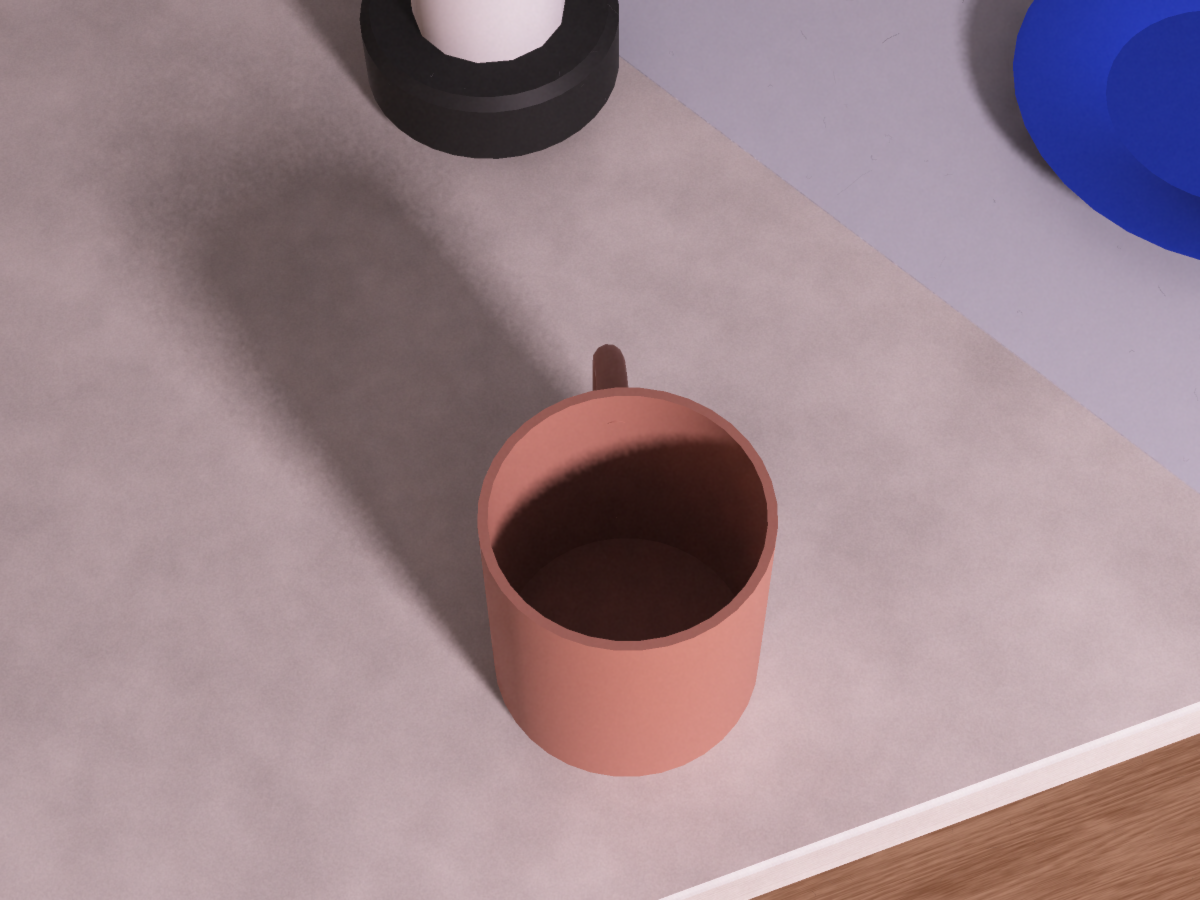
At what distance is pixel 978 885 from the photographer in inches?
61.55

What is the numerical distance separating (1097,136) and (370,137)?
0.278 meters

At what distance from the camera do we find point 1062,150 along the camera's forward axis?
0.762 meters

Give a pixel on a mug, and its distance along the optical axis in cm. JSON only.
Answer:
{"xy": [626, 563], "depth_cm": 68.5}

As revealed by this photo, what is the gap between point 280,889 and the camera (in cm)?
63.2

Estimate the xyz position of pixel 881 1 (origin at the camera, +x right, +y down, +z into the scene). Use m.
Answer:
(0.114, -0.181, 0.819)

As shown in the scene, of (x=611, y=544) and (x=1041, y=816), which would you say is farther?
(x=1041, y=816)

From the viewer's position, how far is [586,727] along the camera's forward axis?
24.44 inches

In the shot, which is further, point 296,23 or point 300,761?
point 296,23

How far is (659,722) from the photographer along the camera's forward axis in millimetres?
616

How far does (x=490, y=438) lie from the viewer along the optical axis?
716mm

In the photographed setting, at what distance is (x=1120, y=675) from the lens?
667 millimetres

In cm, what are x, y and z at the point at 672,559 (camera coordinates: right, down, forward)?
(2.5, 3.7, 68.6)

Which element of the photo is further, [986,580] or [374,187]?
[374,187]

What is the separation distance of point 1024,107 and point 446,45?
22.0 cm

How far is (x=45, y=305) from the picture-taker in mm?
747

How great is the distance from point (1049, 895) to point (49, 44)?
3.492ft

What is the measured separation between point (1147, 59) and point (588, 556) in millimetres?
310
